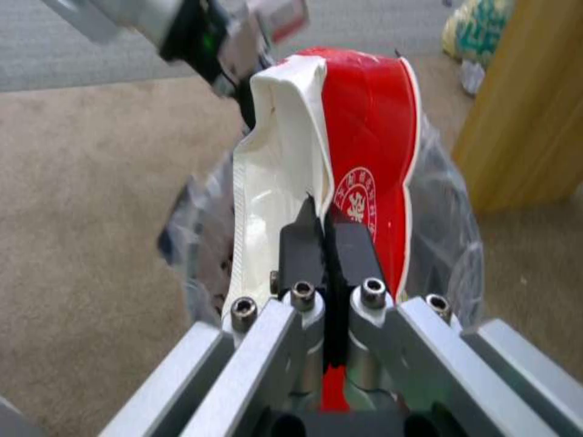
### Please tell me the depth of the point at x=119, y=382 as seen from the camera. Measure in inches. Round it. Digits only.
20

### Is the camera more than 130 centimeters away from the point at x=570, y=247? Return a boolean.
false

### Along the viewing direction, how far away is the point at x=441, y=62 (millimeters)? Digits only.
1097

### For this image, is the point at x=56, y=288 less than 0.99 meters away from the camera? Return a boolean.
true

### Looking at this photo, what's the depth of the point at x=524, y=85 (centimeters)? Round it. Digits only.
50

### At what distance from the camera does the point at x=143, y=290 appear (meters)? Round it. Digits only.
0.60

